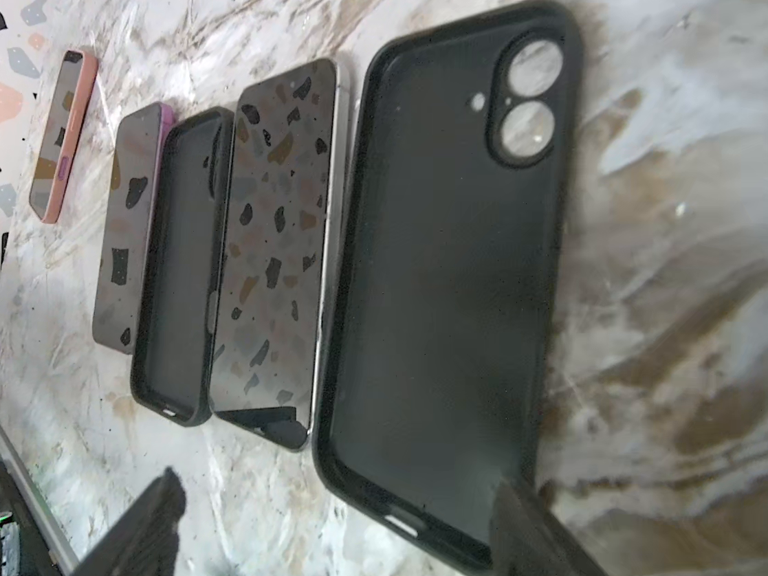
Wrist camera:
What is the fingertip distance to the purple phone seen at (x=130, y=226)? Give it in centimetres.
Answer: About 24.3 centimetres.
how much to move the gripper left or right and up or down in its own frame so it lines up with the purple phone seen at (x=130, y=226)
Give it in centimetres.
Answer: Left by 12.6 centimetres, down by 4.1 centimetres.
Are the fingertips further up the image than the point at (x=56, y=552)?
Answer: Yep.
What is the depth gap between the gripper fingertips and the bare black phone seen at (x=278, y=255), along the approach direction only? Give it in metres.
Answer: About 0.111 metres.
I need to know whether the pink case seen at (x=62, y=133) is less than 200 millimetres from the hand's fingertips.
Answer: Nope.
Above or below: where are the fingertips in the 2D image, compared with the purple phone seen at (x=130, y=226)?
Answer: Below.
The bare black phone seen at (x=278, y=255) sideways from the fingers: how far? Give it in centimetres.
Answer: Left by 2.2 centimetres.
